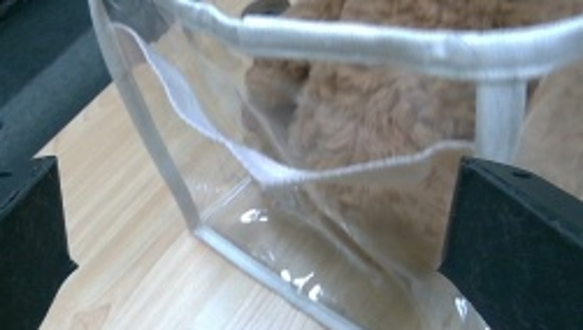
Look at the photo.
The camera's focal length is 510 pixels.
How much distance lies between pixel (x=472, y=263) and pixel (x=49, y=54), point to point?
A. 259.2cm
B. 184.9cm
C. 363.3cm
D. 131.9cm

B

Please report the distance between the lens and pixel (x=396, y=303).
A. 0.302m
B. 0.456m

A

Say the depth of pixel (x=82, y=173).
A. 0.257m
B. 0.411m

B

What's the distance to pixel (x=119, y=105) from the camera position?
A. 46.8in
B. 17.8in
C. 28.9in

B

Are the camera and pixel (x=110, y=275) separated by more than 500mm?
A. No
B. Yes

A

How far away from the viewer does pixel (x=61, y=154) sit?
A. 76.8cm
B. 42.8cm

B

